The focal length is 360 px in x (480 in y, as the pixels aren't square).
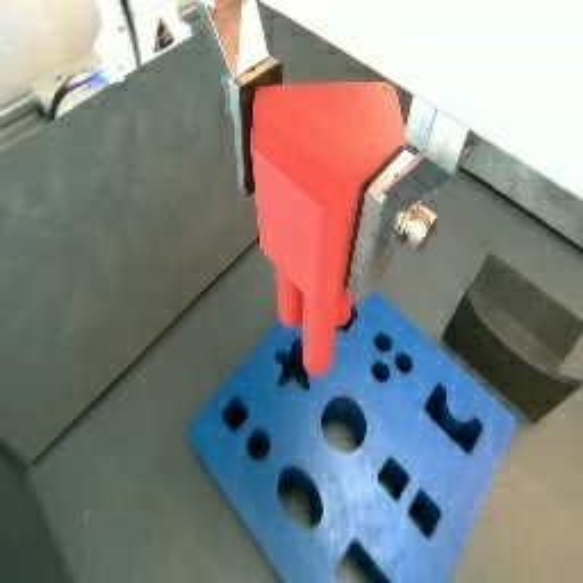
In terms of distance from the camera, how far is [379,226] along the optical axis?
114 mm

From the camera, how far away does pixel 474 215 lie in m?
0.540

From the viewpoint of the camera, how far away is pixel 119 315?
404 mm

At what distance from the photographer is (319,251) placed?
0.126 meters

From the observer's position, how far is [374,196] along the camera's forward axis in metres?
0.109

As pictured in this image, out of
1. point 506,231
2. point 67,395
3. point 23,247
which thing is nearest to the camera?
point 23,247

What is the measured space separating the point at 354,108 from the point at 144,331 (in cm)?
36.3

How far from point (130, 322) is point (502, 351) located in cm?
41.7

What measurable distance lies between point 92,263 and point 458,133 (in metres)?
0.380

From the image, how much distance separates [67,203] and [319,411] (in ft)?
0.967

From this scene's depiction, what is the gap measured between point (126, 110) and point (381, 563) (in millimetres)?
409

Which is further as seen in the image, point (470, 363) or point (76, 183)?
point (470, 363)

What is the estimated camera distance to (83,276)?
371 millimetres

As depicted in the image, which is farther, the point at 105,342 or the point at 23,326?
the point at 105,342

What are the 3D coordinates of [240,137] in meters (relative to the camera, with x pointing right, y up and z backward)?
(-0.018, 0.047, -0.144)

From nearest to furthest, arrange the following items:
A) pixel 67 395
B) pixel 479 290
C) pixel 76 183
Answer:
pixel 76 183
pixel 67 395
pixel 479 290

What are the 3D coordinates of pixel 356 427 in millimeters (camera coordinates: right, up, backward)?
(77, -106, -380)

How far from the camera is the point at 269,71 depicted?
0.462ft

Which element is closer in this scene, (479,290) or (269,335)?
(269,335)

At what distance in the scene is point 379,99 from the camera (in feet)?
0.446

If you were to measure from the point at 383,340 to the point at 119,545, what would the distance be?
312 mm

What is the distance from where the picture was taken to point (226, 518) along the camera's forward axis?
13.98 inches

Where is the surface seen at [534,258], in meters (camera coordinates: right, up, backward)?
(0.355, 0.038, -0.503)
